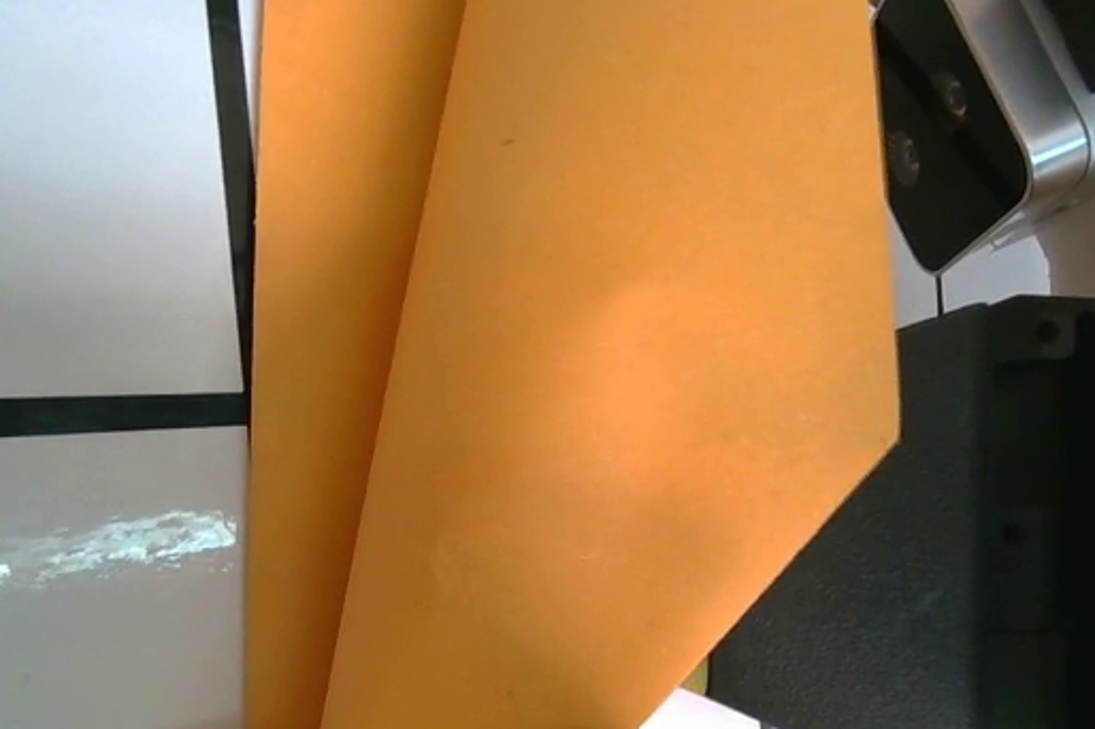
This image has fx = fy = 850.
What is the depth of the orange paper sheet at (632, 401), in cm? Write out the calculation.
Actual span ≈ 6.1 cm
Edge pixels: (395, 355), (884, 451)
Apparent span = √((884 - 395)² + (451 - 355)²) = 498 px
Depth = focal length × actual span / apparent span = 850 × 6.1 / 498 = 10.4 cm
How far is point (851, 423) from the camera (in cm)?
9.5
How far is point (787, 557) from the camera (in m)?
0.096
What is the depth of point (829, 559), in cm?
10.8
